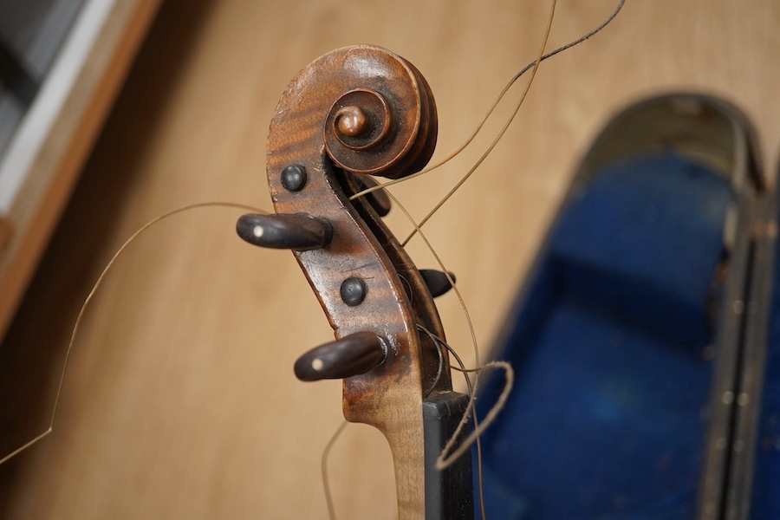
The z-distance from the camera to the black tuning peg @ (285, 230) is 27 cm.
